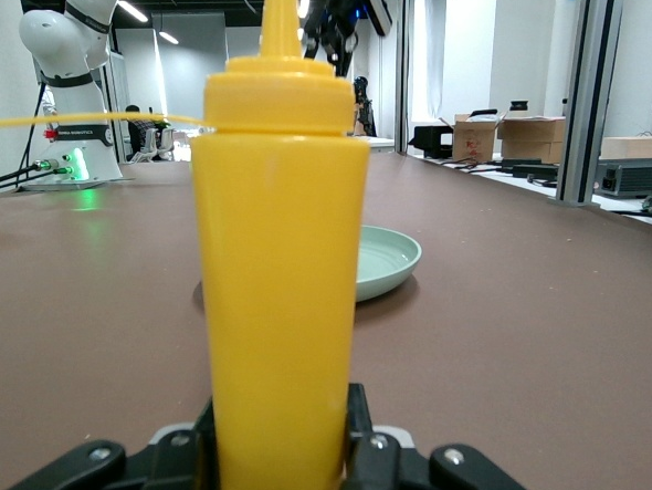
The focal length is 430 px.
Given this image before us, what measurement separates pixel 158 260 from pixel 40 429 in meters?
0.269

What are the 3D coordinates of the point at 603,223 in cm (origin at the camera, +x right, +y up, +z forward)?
(37.5, 2.8, 57.7)

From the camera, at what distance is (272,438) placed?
0.103 meters

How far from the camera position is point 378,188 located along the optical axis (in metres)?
0.909

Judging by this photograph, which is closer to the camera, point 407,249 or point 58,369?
point 58,369

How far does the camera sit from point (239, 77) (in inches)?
3.06

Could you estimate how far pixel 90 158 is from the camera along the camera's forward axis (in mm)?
1085

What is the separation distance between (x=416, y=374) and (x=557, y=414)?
71 millimetres

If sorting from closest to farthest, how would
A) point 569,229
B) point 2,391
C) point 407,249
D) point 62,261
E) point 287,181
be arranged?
point 287,181 < point 2,391 < point 407,249 < point 62,261 < point 569,229

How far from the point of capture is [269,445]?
0.104m

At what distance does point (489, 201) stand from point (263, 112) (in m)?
0.729

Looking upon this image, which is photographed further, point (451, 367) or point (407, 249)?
point (407, 249)

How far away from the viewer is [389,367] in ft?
0.810

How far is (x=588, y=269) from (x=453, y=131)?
1381 mm

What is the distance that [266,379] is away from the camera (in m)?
0.097

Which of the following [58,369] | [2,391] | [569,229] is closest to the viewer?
[2,391]

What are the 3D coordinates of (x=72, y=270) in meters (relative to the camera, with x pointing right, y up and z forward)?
(-0.258, -0.026, 0.429)

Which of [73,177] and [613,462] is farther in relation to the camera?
[73,177]

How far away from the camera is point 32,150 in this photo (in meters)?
1.084

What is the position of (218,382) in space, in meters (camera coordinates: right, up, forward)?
(-0.026, -0.033, 0.103)

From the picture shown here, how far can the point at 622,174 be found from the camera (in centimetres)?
77.2

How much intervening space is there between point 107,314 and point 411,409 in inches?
9.48

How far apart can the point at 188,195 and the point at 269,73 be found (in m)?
0.849
